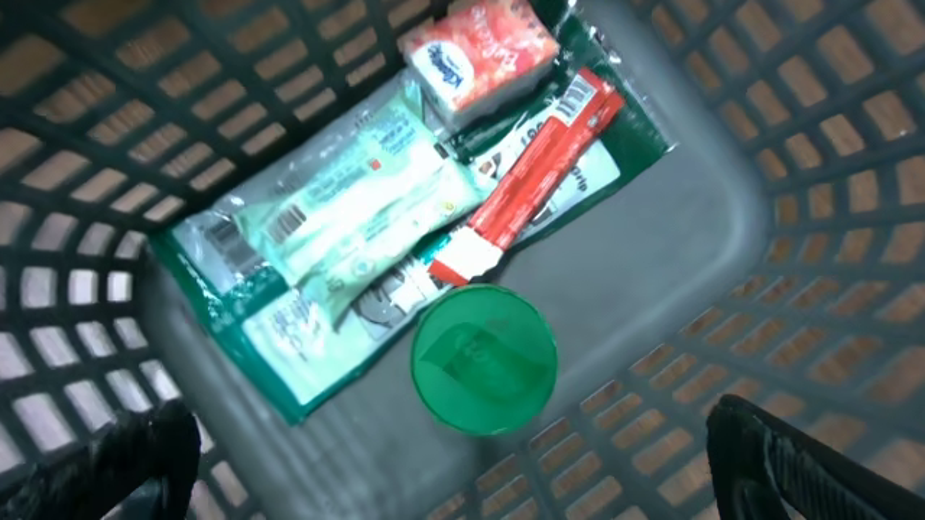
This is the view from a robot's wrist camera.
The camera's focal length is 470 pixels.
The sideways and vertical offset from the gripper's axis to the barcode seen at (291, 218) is 95 millimeters to the left and 21 millimeters down.
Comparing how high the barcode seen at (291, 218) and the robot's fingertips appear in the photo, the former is higher.
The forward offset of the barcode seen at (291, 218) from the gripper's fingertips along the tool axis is 171 millimeters.
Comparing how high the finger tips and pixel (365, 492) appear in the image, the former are higher.
